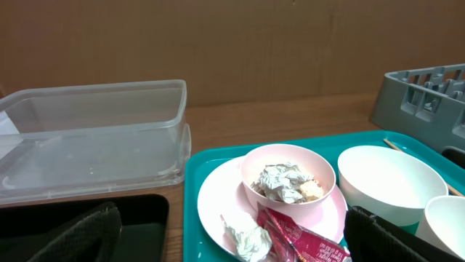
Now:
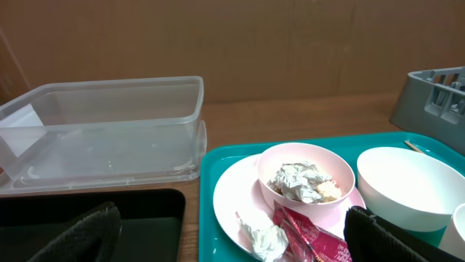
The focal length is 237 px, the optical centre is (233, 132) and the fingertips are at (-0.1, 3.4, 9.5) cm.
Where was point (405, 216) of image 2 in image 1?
[383, 212]
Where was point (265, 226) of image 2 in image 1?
[249, 228]
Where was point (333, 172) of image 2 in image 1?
[314, 171]
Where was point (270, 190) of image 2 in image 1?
[254, 192]
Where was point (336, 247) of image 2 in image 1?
[318, 245]
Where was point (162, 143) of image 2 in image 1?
[145, 148]
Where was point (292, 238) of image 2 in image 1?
[275, 238]
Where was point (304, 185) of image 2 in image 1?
[285, 186]
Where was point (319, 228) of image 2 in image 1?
[301, 227]
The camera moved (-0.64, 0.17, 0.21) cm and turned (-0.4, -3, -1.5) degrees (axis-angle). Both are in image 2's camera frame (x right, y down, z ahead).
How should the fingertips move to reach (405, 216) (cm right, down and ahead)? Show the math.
Match in image 1: (383, 212)
Lens distortion: small
Corrected for the turn = (383, 212) rotated by (0.4, 3, 1.5) degrees = (398, 217)
Disparity in x = 398 − 405 = -7 px, too small to triangulate
Depth ≈ 25.3 cm
Right of the camera ≈ 18.7 cm
Down from the camera ≈ 9.1 cm
Offset = (right, down, depth) − fingertips = (18.7, 9.1, 25.3) − (-0.1, 3.4, 9.5) = (18.8, 5.7, 15.8) cm
Between the fingers? no
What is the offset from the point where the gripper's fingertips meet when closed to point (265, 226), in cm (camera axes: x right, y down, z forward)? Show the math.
Match in image 1: (249, 228)
Lens distortion: small
Corrected for the turn = (249, 228) rotated by (0.4, 3, 1.5) degrees = (259, 227)
Disparity in x = 259 − 265 = -6 px, too small to triangulate
Depth ≈ 25.5 cm
Right of the camera = (x − centre x) × depth ÷ focal length = (265 − 233) × 25.5 ÷ 237 = 3.4 cm
Down from the camera = (y − centre y) × depth ÷ focal length = (226 − 132) × 25.5 ÷ 237 = 10.1 cm
Offset = (right, down, depth) − fingertips = (3.4, 10.1, 25.5) − (-0.1, 3.4, 9.5) = (3.5, 6.7, 16.0) cm
Between the fingers? no
